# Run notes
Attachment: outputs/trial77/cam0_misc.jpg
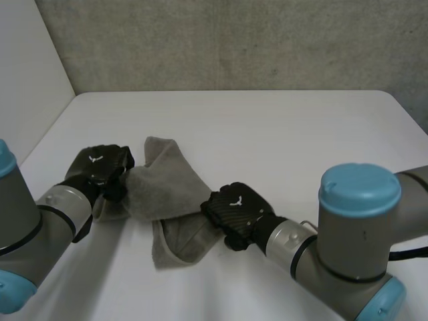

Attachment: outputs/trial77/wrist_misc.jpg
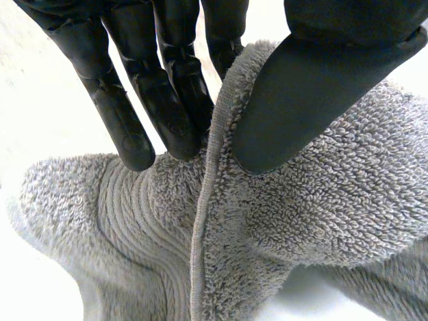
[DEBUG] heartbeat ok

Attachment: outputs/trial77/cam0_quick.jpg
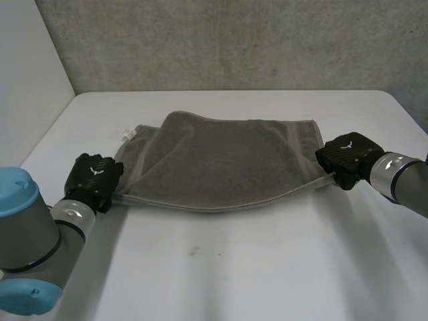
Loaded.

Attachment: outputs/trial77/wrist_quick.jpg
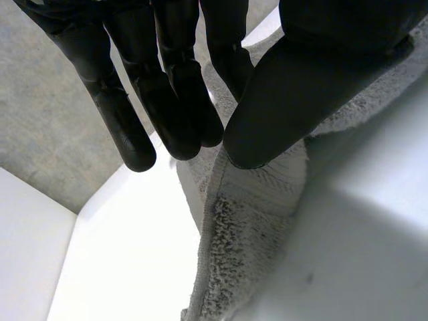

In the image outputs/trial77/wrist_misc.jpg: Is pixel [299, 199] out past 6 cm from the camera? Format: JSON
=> {"value": true}
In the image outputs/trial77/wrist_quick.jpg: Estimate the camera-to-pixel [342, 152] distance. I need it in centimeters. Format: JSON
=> {"value_cm": 18.4}
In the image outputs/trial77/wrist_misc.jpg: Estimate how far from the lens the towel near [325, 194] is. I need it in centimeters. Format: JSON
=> {"value_cm": 11.7}
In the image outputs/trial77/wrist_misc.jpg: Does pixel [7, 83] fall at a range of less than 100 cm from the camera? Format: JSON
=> {"value": true}
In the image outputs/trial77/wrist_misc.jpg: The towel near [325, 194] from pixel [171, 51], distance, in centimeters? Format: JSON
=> {"value_cm": 9.9}
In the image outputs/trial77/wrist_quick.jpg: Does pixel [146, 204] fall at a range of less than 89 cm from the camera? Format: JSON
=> {"value": true}
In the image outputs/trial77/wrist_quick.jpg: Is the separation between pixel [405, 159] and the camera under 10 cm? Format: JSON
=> {"value": false}
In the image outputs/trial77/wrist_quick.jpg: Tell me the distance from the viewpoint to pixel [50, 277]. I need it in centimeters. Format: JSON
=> {"value_cm": 43.8}
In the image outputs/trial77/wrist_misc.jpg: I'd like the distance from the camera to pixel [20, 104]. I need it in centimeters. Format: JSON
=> {"value_cm": 58.9}
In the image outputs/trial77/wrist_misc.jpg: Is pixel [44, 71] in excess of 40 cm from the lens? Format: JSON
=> {"value": true}
